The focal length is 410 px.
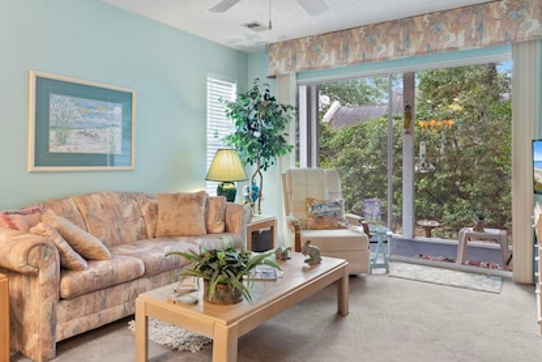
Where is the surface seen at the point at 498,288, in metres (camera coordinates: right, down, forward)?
(2.09, 0.99, 4.01)

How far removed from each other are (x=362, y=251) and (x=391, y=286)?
1.35 feet

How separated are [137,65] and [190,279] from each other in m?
2.54

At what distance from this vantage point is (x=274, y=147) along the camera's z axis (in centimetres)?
499

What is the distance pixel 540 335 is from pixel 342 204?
215 centimetres

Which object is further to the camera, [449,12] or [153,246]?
[449,12]

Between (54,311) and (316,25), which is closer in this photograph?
(54,311)

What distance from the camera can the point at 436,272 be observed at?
4525mm

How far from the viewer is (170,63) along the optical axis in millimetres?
4548

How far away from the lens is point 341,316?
10.4 feet

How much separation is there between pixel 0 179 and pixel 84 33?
1.49 m

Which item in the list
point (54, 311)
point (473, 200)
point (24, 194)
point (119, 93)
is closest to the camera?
point (54, 311)

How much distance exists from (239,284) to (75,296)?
1.10 m

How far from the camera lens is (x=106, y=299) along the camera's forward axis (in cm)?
268

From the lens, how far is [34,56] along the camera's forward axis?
10.6 feet

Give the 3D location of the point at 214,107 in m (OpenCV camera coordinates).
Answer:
(-0.72, -0.93, 5.24)

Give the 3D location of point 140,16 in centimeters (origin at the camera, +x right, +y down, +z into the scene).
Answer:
(-134, -168, 417)

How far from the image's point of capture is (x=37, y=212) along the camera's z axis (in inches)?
116

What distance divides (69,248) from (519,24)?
425 cm

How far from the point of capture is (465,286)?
4033 mm

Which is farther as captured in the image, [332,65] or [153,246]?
[332,65]

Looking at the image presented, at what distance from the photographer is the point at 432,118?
190 inches

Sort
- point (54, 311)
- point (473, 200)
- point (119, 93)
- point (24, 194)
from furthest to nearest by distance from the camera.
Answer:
point (473, 200)
point (119, 93)
point (24, 194)
point (54, 311)
